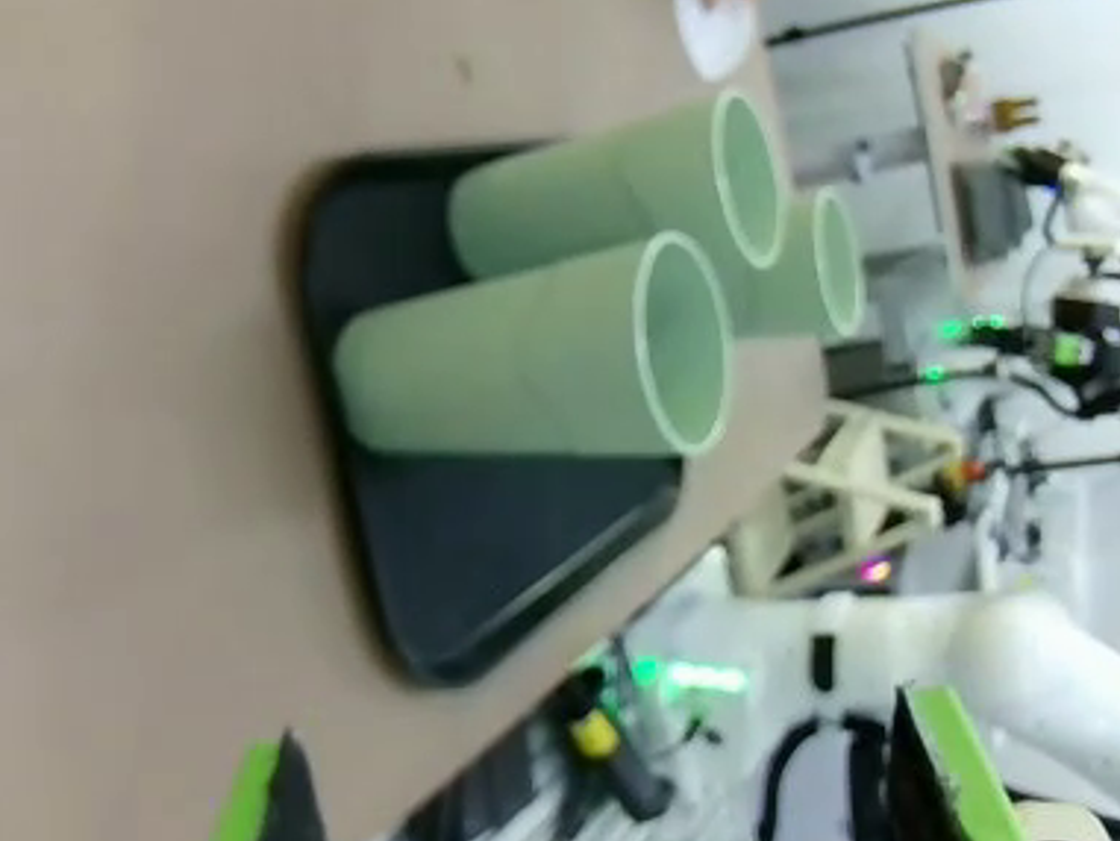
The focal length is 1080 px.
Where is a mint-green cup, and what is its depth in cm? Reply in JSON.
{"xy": [595, 354], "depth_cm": 39.0}
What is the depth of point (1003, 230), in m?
2.19
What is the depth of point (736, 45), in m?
0.99
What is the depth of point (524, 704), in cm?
57.7
